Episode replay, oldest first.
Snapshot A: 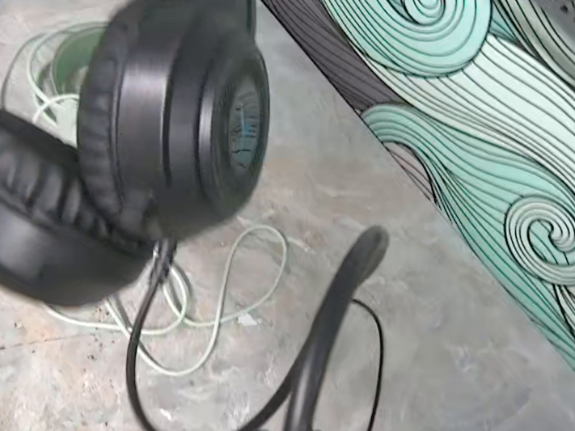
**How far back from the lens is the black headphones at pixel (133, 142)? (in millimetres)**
200 millimetres.

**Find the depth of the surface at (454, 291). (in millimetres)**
677 millimetres.

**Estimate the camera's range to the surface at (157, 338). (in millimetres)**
527 millimetres.

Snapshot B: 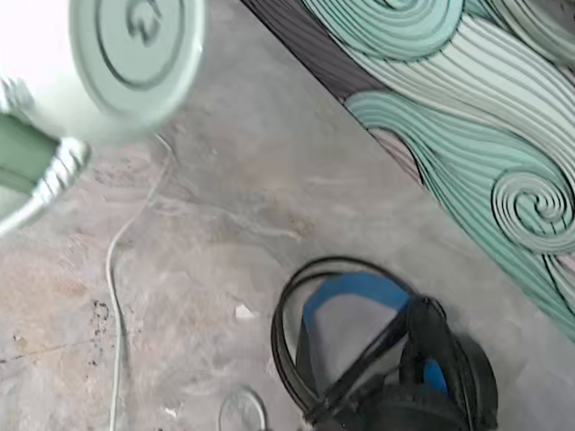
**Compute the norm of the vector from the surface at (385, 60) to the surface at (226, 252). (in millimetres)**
330 millimetres.

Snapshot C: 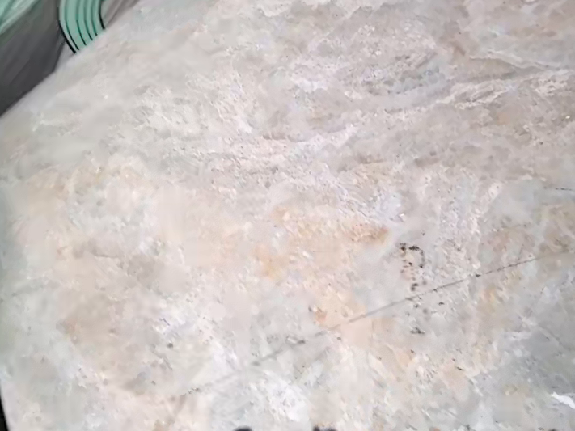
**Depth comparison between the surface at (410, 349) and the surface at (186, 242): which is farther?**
The surface at (186, 242).

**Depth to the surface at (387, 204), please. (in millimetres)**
379 millimetres.

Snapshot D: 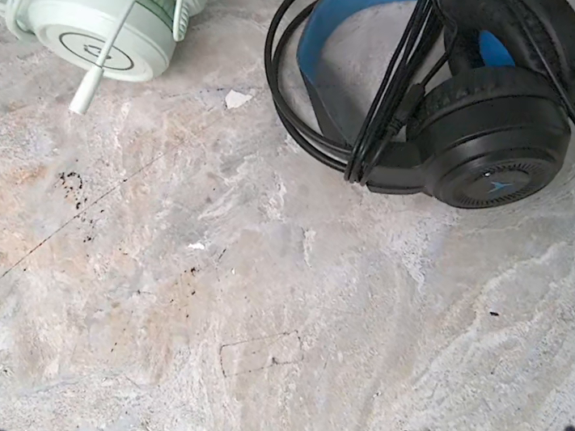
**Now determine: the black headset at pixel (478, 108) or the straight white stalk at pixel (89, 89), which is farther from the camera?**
The straight white stalk.

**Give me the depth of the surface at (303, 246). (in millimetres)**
399 millimetres.

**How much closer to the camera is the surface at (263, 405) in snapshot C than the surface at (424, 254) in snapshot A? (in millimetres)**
341 millimetres.

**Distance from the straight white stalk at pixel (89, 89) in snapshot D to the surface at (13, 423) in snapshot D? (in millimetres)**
215 millimetres.

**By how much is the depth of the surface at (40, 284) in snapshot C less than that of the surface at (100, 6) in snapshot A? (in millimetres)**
228 millimetres.

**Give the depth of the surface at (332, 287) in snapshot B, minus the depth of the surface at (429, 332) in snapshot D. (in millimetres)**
214 millimetres.

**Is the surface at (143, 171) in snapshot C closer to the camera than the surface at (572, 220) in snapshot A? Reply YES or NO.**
YES.

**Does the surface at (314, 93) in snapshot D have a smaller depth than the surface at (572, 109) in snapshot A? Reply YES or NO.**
YES.

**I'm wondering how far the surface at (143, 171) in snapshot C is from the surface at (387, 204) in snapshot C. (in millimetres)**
230 millimetres.

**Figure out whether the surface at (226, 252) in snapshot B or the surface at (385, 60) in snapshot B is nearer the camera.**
The surface at (226, 252) in snapshot B.

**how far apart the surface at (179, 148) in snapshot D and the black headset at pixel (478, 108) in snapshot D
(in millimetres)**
220 millimetres.

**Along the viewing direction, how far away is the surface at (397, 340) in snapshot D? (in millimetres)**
382 millimetres.

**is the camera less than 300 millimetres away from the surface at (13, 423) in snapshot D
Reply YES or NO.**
NO.

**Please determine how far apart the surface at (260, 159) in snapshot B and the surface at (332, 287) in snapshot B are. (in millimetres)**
179 millimetres.

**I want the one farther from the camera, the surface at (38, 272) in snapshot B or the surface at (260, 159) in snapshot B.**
The surface at (260, 159) in snapshot B.

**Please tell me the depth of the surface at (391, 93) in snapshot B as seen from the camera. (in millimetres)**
737 millimetres.

